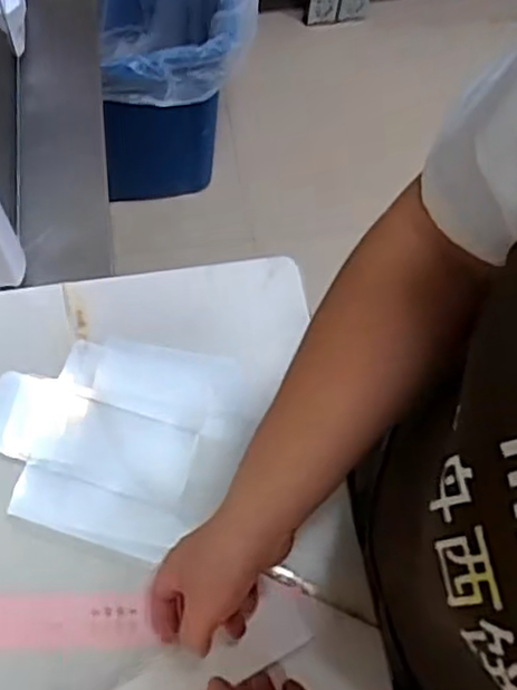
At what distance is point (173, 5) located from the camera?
4.300ft

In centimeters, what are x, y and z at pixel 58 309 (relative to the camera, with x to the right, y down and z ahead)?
(-21.2, -3.7, 76.3)

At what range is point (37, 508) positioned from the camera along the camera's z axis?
25.55 inches

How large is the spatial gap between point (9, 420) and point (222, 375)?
20.4cm

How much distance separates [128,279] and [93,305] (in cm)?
4.6

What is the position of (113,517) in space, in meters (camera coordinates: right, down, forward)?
(-0.128, 0.148, 0.660)

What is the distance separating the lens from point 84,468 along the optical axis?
2.210ft

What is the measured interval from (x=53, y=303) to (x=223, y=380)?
20.1 cm

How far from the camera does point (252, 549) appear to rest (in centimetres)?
53.1

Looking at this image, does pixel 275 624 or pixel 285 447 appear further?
pixel 275 624

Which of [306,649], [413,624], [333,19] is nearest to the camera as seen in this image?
[413,624]

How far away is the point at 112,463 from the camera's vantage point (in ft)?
2.23

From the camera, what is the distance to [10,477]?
690mm

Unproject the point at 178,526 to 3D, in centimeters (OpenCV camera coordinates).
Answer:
(-7.2, 15.4, 66.8)

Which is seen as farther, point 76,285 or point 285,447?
point 76,285

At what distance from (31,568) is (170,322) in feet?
0.84

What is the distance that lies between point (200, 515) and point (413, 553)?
268 millimetres

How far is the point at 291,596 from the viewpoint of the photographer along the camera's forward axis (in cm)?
64.3

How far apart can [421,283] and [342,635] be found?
328 mm

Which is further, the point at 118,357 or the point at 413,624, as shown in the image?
the point at 118,357

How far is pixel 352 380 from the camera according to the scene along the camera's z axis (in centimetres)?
48.4

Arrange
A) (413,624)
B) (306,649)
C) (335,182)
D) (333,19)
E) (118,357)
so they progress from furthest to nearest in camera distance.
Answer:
1. (335,182)
2. (333,19)
3. (118,357)
4. (306,649)
5. (413,624)

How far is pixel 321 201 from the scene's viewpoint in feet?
7.14
